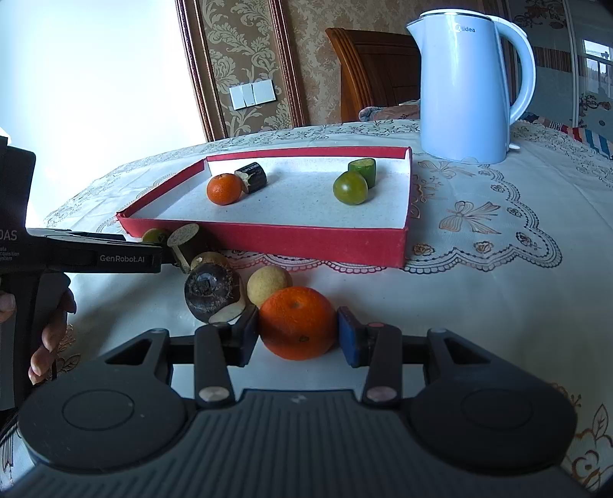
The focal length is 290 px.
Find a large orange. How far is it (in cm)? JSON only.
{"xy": [298, 323], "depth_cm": 12.1}
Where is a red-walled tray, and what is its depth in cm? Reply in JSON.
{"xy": [268, 235], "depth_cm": 22.3}
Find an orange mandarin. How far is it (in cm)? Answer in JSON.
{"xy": [224, 189], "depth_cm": 32.8}
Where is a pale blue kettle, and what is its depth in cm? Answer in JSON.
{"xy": [466, 84], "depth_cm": 30.1}
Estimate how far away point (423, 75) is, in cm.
35.4
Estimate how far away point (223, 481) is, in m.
0.03
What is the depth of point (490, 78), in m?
0.28
